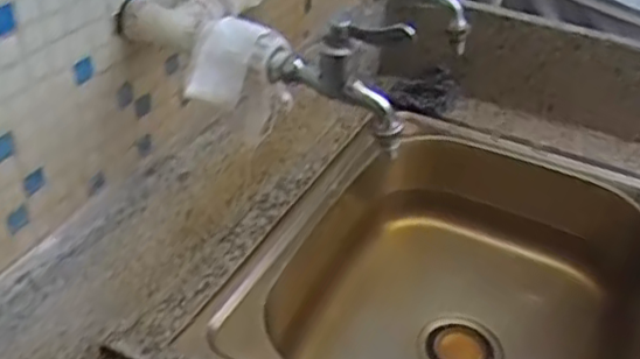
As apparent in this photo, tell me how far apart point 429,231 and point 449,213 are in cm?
4.4

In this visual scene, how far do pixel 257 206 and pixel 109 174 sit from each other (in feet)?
0.908

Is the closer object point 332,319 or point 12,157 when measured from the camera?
point 12,157

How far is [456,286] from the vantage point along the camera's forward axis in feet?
3.701

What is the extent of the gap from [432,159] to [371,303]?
0.253m

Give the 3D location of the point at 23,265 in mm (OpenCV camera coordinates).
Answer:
(-227, 66, 568)

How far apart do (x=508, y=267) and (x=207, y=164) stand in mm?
517

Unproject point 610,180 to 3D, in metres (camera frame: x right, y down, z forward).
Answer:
(0.398, 0.001, 0.997)

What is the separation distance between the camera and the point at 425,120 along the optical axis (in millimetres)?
1058

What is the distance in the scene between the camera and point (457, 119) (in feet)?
3.540

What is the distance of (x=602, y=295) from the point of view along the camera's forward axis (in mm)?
1068

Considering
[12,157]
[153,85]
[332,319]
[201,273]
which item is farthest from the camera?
[332,319]

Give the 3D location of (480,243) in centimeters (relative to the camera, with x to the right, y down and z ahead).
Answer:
(23.2, 9.2, 105.4)

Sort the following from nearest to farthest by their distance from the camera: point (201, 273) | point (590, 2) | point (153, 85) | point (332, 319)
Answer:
point (153, 85), point (201, 273), point (590, 2), point (332, 319)

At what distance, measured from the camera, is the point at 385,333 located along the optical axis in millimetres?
1136

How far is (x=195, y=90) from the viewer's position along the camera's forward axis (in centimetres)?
54.7

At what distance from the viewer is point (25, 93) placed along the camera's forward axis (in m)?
0.516

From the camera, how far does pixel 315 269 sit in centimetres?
108.6

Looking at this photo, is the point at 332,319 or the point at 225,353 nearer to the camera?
the point at 225,353

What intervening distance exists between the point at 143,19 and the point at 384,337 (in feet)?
2.341

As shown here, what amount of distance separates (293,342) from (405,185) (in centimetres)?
29.3

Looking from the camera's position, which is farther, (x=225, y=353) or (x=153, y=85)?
(x=225, y=353)

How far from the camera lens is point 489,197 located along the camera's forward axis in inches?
42.07
